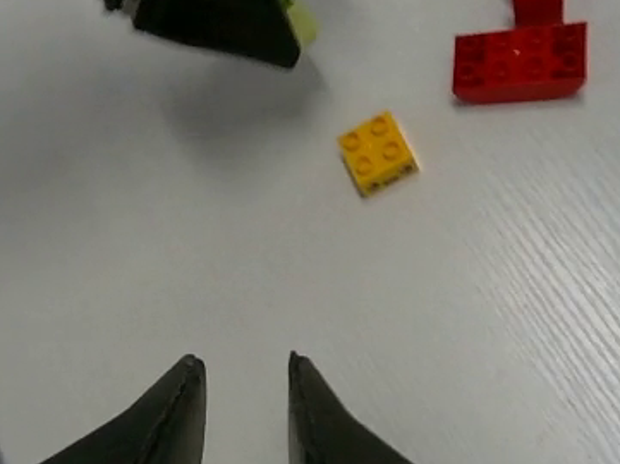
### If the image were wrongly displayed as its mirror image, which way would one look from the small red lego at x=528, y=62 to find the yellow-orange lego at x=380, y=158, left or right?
right

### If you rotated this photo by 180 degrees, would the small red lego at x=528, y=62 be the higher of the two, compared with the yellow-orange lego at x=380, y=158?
no

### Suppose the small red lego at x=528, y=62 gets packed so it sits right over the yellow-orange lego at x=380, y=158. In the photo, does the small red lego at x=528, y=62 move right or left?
left

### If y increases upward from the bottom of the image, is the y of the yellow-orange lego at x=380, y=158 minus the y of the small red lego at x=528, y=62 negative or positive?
negative

